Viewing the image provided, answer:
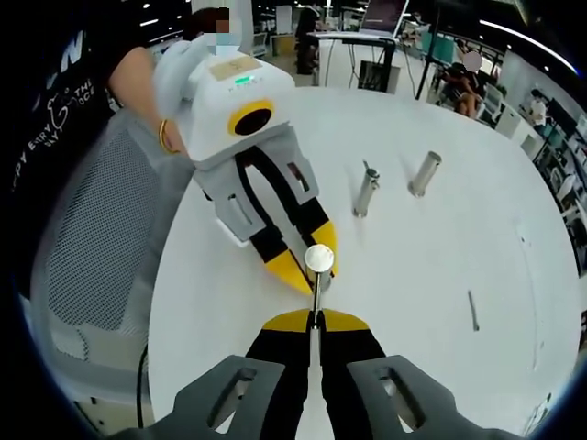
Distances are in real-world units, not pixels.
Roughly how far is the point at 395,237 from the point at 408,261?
0.031 meters

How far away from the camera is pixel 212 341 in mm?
146

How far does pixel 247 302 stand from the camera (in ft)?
0.551

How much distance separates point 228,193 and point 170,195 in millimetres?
218

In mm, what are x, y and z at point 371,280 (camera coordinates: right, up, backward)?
(65, -55, -178)

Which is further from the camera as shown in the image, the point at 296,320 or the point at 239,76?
the point at 296,320

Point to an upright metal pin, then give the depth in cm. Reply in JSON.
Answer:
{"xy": [317, 258], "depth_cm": 12.2}

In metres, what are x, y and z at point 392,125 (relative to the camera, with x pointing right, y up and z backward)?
(0.175, 0.200, -0.331)

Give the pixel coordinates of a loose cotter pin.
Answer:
(472,310)

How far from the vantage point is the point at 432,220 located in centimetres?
21.2

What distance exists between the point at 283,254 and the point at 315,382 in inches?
4.71

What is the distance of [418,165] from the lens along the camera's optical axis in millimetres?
267

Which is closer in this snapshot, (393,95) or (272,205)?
(272,205)

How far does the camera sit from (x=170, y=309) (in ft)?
0.519

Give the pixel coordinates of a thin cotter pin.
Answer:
[315, 296]

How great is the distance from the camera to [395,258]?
188 millimetres

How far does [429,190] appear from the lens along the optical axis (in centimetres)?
23.9

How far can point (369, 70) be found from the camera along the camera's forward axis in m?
1.656

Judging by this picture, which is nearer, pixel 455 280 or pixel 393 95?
pixel 455 280

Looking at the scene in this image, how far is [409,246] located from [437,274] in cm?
4.8
